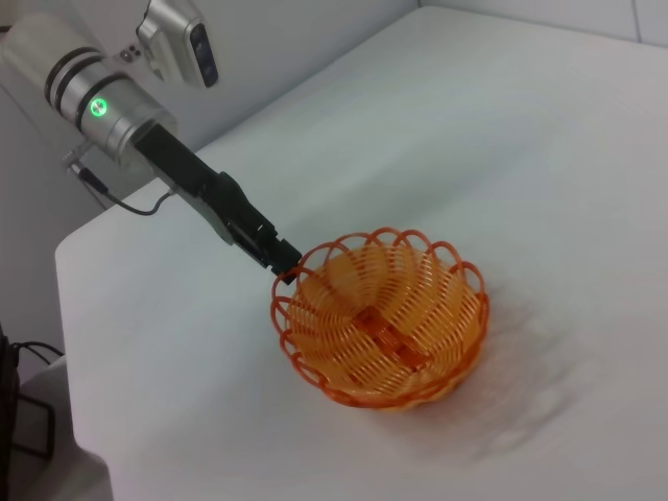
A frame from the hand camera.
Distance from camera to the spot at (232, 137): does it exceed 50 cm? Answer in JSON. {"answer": true}
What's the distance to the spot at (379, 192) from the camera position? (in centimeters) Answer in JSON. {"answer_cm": 58.2}
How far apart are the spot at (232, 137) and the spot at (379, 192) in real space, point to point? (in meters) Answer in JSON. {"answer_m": 0.328}
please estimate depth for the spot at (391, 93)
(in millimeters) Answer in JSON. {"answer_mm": 725}
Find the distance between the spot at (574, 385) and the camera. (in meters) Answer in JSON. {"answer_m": 0.356}
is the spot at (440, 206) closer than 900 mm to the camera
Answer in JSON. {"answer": true}
